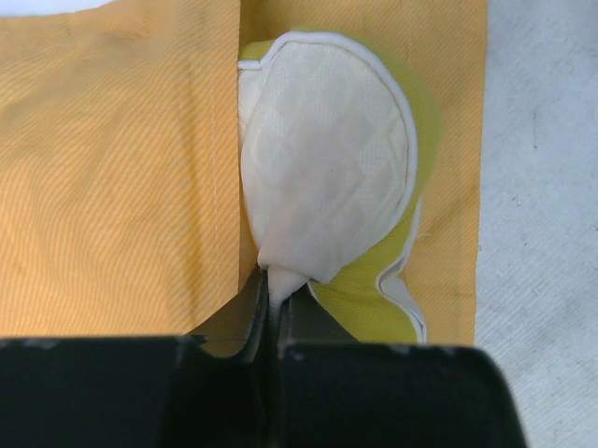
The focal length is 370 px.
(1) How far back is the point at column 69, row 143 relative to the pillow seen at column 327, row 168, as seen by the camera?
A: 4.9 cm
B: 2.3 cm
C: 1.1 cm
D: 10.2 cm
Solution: B
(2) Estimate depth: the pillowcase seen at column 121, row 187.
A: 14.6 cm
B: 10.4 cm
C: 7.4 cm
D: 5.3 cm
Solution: A
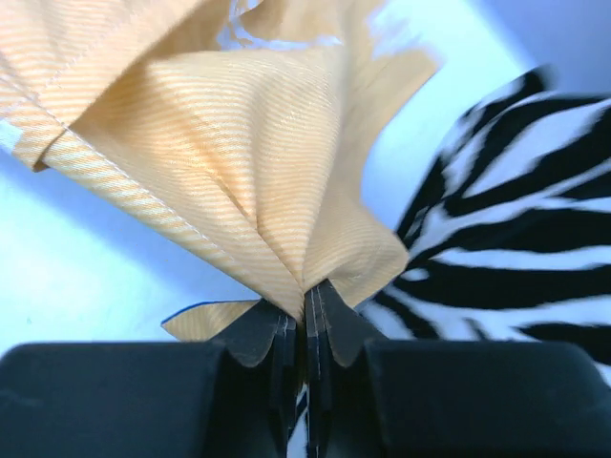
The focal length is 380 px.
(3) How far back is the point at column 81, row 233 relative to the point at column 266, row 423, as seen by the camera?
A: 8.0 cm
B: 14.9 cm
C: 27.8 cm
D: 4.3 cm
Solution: C
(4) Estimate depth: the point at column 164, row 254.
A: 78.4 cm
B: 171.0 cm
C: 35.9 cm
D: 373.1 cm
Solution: C
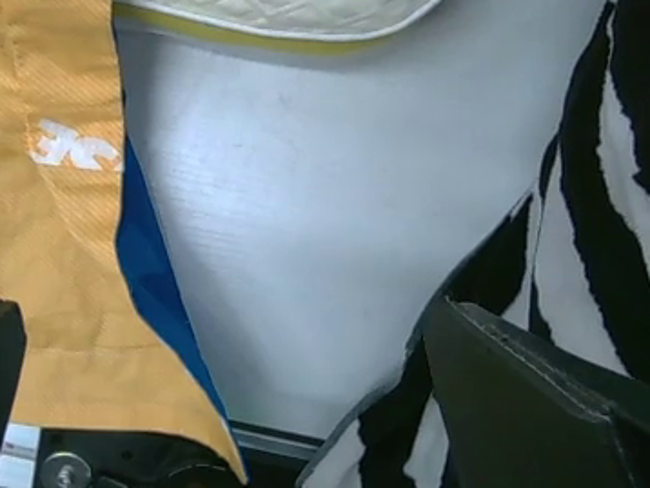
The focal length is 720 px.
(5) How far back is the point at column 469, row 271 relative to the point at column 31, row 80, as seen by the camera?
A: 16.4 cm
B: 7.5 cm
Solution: B
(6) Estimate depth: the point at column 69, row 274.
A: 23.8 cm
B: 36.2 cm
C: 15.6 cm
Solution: B
